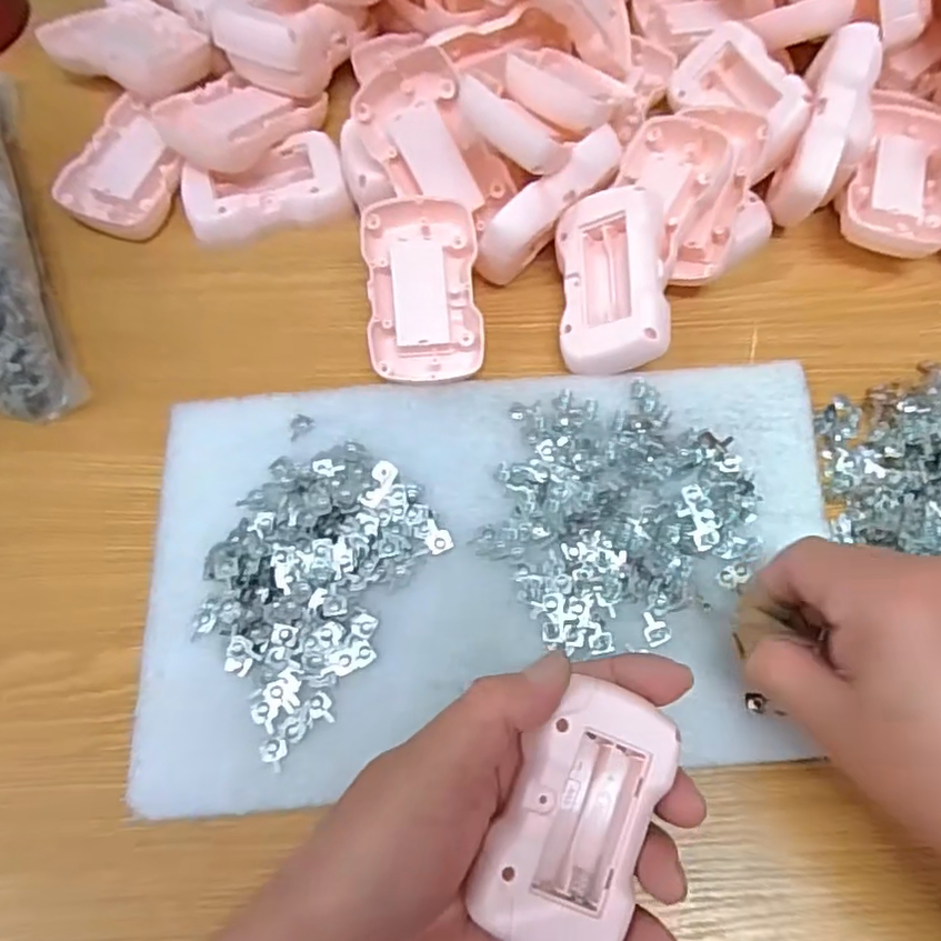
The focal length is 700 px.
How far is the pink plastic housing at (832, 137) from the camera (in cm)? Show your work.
Edges: (864, 21), (797, 224)
Physical size ≈ 10.9 cm
Size in the image = √((864 - 797)² + (224 - 21)²) = 214 px
Distance = focal length × physical size / size in the image = 700 × 10.9 / 214 = 35.7 cm
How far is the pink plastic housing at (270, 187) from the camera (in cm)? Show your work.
Edges: (184, 211), (341, 170)
Physical size ≈ 8.7 cm
Size in the image = √((341 - 184)² + (211 - 170)²) = 162 px
Distance = focal length × physical size / size in the image = 700 × 8.7 / 162 = 37.6 cm
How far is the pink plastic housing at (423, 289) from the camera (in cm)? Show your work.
Edges: (415, 196), (429, 382)
Physical size ≈ 9.1 cm
Size in the image = √((429 - 415)² + (382 - 196)²) = 187 px
Distance = focal length × physical size / size in the image = 700 × 9.1 / 187 = 34.1 cm
